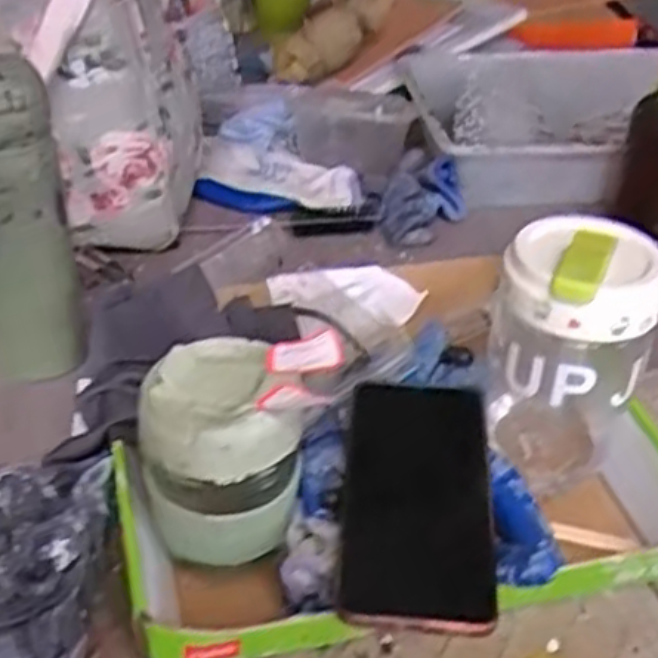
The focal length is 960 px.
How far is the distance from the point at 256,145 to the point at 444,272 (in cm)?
30.2

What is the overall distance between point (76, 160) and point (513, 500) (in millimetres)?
414

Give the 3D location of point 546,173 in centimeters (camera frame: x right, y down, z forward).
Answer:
(19.3, -13.8, 86.3)

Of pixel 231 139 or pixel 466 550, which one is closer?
pixel 466 550

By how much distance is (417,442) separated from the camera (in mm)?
519

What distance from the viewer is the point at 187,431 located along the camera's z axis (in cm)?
43.9

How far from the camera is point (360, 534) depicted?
0.480 meters

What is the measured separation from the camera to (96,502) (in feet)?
1.681

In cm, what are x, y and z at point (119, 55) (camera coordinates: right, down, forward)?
(-15.3, -20.0, 69.7)

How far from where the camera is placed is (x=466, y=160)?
2.775 feet

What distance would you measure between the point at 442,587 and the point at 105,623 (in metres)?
0.173

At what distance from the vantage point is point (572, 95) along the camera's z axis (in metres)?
1.032

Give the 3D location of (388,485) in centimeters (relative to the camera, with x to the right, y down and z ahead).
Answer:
(3.1, 8.2, 50.2)

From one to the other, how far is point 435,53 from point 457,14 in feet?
0.223

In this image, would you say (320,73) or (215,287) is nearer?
(215,287)

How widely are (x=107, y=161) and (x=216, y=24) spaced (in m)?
0.319

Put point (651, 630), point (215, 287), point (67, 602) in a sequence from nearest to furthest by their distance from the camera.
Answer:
1. point (67, 602)
2. point (651, 630)
3. point (215, 287)

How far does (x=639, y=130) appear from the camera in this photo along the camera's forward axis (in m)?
0.784

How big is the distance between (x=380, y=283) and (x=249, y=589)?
0.815 feet

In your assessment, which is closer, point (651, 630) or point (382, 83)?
point (651, 630)

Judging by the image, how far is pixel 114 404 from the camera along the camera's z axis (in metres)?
0.542

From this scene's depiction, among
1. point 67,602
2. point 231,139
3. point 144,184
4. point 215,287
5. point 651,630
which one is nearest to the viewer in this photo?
point 67,602

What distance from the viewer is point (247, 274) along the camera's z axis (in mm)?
679
